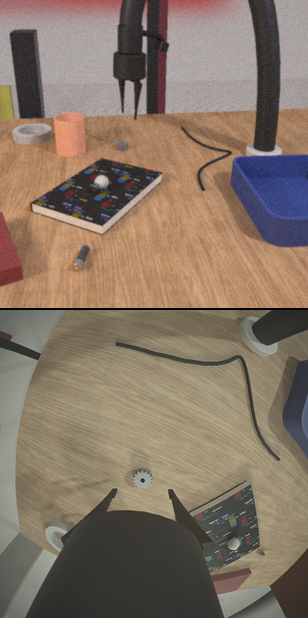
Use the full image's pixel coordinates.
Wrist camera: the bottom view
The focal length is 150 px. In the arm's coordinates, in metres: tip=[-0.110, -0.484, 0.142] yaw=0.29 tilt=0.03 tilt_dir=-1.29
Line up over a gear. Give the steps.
Gear: pixel (142, 475)
Spot straight below the gripper: (145, 465)
Offset right in the image: about -0.003 m
Offset up in the image: about -0.011 m
Image right, in the arm's axes = (cos(yaw), sin(yaw)) = (cos(0.29), sin(0.29)) = (0.958, 0.286)
Image up, in the arm's axes = (-sin(yaw), cos(yaw)) = (-0.286, 0.958)
Move = offset right * image right + offset up * image up = -0.003 * (0.958, 0.286) + (-0.011) * (-0.286, 0.958) = (0.000, -0.011) m
Goal = tip + move = (-0.110, -0.484) + (0.000, -0.011) = (-0.110, -0.495) m
Distance to move = sqrt(0.000^2 + (-0.011)^2) = 0.011 m
Already lined up (within 0.02 m)? 0.011 < 0.02, so yes
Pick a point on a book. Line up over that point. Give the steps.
Book: pixel (229, 524)
Spot straight below the gripper: (145, 465)
Offset right in the image: about 0.182 m
Offset up in the image: about -0.126 m
Image right, in the arm's axes = (cos(yaw), sin(yaw)) = (cos(0.29), sin(0.29)) = (0.958, 0.286)
Image up, in the arm's axes = (-sin(yaw), cos(yaw)) = (-0.286, 0.958)
Move = offset right * image right + offset up * image up = 0.182 * (0.958, 0.286) + (-0.126) * (-0.286, 0.958) = (0.210, -0.069) m
Goal = tip + move = (-0.110, -0.484) + (0.210, -0.069) = (0.100, -0.553) m
Distance to move = sqrt(0.210^2 + (-0.069)^2) = 0.221 m
Already lined up (within 0.02 m)? 0.221 >= 0.02, so no
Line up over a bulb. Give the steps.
Bulb: pixel (233, 544)
Spot straight below the gripper: (145, 465)
Offset right in the image: about 0.198 m
Offset up in the image: about -0.170 m
Image right, in the arm's axes = (cos(yaw), sin(yaw)) = (cos(0.29), sin(0.29)) = (0.958, 0.286)
Image up, in the arm's axes = (-sin(yaw), cos(yaw)) = (-0.286, 0.958)
Move = offset right * image right + offset up * image up = 0.198 * (0.958, 0.286) + (-0.170) * (-0.286, 0.958) = (0.238, -0.106) m
Goal = tip + move = (-0.110, -0.484) + (0.238, -0.106) = (0.128, -0.590) m
Distance to move = sqrt(0.238^2 + (-0.106)^2) = 0.261 m
Already lined up (within 0.02 m)? 0.261 >= 0.02, so no
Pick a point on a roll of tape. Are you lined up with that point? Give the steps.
Roll of tape: pixel (53, 536)
Spot straight below the gripper: (145, 465)
Offset right in the image: about -0.247 m
Offset up in the image: about -0.197 m
Image right, in the arm's axes = (cos(yaw), sin(yaw)) = (cos(0.29), sin(0.29)) = (0.958, 0.286)
Image up, in the arm's axes = (-sin(yaw), cos(yaw)) = (-0.286, 0.958)
Move = offset right * image right + offset up * image up = -0.247 * (0.958, 0.286) + (-0.197) * (-0.286, 0.958) = (-0.180, -0.259) m
Goal = tip + move = (-0.110, -0.484) + (-0.180, -0.259) = (-0.290, -0.743) m
Distance to move = sqrt((-0.180)^2 + (-0.259)^2) = 0.315 m
Lined up (within 0.02 m)? 0.315 >= 0.02, so no
